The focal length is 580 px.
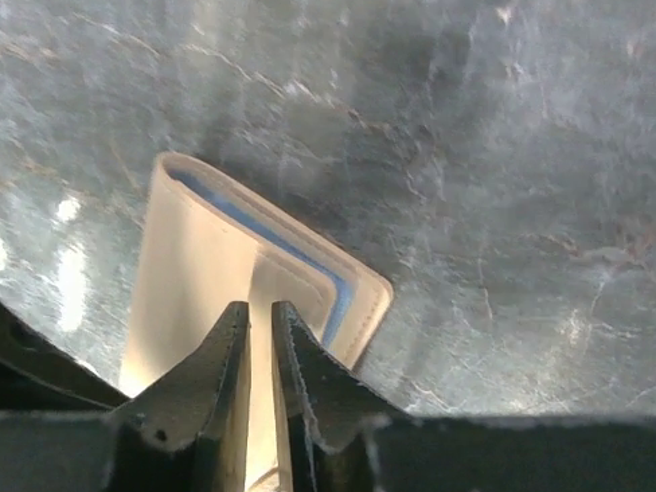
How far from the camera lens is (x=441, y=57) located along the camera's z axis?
0.443 feet

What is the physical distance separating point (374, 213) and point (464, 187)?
0.084ft

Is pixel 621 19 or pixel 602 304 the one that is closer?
pixel 621 19

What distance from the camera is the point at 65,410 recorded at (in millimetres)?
154

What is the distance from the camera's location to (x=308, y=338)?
0.115m

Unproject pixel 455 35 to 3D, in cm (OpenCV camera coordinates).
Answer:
(2.8, -4.7, 13.2)

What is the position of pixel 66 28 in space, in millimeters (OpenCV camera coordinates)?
(-88, -73, 186)

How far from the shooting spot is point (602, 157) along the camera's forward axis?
0.128 m

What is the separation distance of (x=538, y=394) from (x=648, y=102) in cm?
7.6

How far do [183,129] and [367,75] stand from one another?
0.065 metres

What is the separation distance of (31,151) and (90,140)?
3.8 cm

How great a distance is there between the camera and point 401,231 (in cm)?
15.7

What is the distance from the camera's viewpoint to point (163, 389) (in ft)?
0.284

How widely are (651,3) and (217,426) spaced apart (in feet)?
0.358

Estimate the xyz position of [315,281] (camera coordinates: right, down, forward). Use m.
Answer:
(-0.004, 0.009, 0.151)

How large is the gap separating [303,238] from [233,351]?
0.060 meters

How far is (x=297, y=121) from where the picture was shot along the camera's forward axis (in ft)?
0.520

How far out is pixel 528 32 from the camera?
12.5 centimetres

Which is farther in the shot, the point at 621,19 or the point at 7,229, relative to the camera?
the point at 7,229

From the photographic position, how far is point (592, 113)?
0.126m

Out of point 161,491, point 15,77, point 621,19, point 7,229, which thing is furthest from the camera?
point 7,229

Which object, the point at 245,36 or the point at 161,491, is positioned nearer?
the point at 161,491

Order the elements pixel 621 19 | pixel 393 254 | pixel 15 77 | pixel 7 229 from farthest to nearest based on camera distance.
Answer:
1. pixel 7 229
2. pixel 15 77
3. pixel 393 254
4. pixel 621 19
